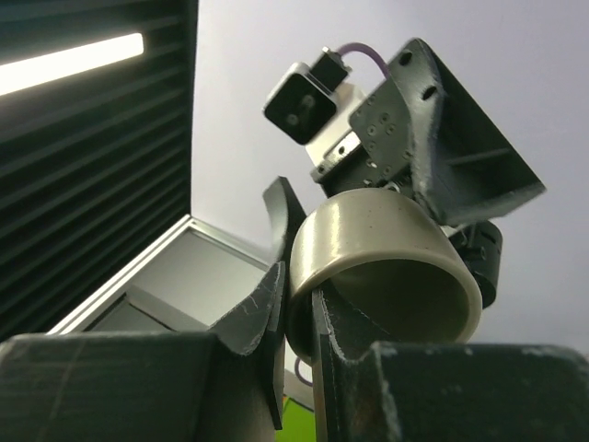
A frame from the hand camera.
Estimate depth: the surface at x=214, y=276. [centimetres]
311.6 centimetres.
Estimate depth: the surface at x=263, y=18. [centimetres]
60.0 centimetres.
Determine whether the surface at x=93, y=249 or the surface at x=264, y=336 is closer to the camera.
The surface at x=264, y=336.
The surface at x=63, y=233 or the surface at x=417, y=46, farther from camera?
The surface at x=63, y=233.
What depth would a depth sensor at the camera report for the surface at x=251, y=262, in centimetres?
93.8 centimetres.
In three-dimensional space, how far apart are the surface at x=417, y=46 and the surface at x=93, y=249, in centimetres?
272.2 centimetres.
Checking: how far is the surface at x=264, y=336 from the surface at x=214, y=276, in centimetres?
315.5 centimetres.
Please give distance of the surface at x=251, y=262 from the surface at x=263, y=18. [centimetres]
55.9 centimetres.
